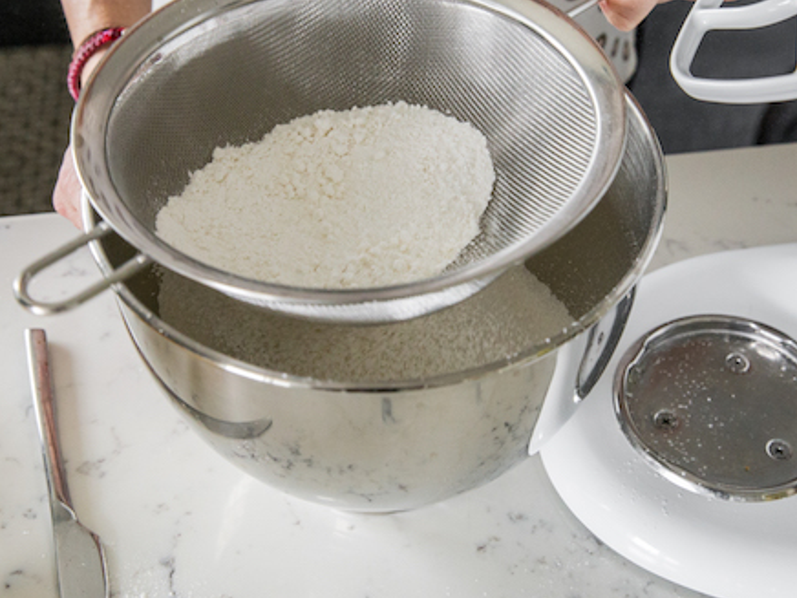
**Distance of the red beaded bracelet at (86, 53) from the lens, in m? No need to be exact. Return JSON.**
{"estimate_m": 0.67}

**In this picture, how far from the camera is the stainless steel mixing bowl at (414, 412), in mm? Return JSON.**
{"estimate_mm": 469}

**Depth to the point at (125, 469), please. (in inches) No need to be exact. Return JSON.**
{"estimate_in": 23}

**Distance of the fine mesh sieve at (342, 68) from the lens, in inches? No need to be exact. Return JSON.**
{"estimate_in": 25}

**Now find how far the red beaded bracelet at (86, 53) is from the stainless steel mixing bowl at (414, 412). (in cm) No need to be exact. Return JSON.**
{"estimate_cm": 30}

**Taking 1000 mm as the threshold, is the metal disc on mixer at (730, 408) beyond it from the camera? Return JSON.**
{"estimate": false}

